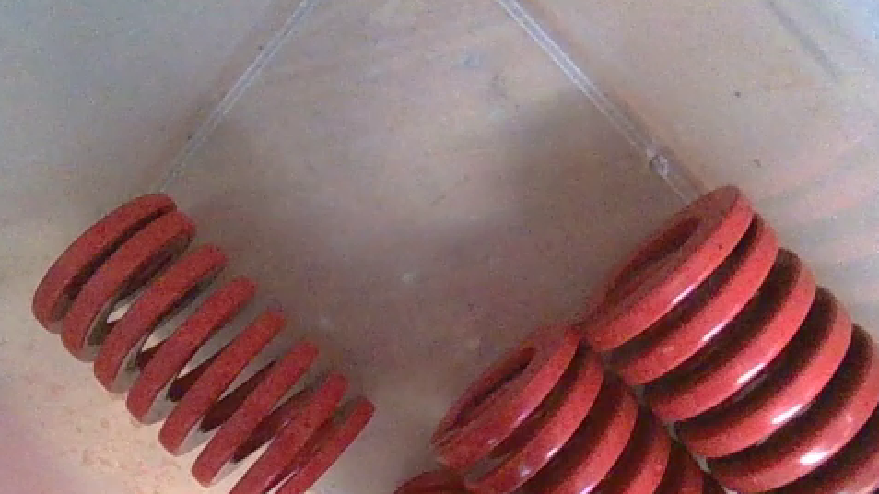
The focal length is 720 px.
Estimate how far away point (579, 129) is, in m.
0.12
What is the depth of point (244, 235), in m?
0.13
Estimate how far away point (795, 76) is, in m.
0.11
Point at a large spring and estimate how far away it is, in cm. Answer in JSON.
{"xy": [139, 303], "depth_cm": 10.9}
